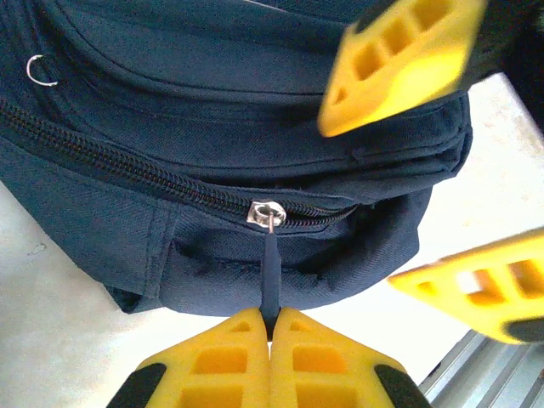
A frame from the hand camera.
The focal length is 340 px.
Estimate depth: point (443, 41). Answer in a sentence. Point (443, 41) sits about 0.101 m away.
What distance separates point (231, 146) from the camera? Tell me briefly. Looks like 0.143 m.
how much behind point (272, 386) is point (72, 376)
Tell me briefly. Something like 0.084 m.
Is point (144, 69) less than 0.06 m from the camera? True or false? False.
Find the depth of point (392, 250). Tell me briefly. 0.146 m, roughly.
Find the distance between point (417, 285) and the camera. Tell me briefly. Maybe 0.106 m.
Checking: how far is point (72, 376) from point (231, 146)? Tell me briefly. Roughly 0.120 m in a straight line.
